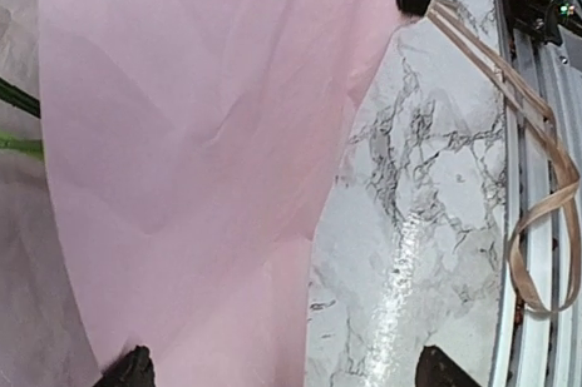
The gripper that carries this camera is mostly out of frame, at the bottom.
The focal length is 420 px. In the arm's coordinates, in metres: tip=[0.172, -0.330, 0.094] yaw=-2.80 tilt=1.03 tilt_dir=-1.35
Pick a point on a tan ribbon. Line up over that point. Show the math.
Tan ribbon: pixel (524, 100)
Going straight down, the gripper lands at: (249, 384)
Gap right in the image ≈ 0.218 m
Gap up in the image ≈ 0.193 m
Image right, in the arm's axes = (cos(yaw), sin(yaw)) = (cos(-2.80), sin(-2.80)) = (-0.942, -0.335)
Image up, in the arm's axes = (-sin(yaw), cos(yaw)) = (0.335, -0.942)
Move = gap right × image right + gap up × image up = 0.218 × (-0.942, -0.335) + 0.193 × (0.335, -0.942) = (-0.141, -0.255) m
New position = tip + move = (0.172, -0.330) + (-0.141, -0.255) = (0.031, -0.585) m
Distance to move = √((-0.141)² + (-0.255)²) = 0.291 m
Already lined up (within 0.02 m)? 0.291 ≥ 0.02, so no
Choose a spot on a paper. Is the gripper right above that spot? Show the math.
Paper: pixel (220, 18)
Going straight down, the gripper lands at: (249, 384)
Gap right in the image ≈ -0.022 m
Gap up in the image ≈ 0.085 m
Image right, in the arm's axes = (cos(yaw), sin(yaw)) = (cos(-2.80), sin(-2.80)) = (-0.942, -0.335)
Image up, in the arm's axes = (-sin(yaw), cos(yaw)) = (0.335, -0.942)
Move = gap right × image right + gap up × image up = -0.022 × (-0.942, -0.335) + 0.085 × (0.335, -0.942) = (0.049, -0.073) m
New position = tip + move = (0.172, -0.330) + (0.049, -0.073) = (0.221, -0.403) m
Distance to move = √(0.049² + (-0.073)²) = 0.088 m
Lined up (within 0.02 m)? 0.088 ≥ 0.02, so no
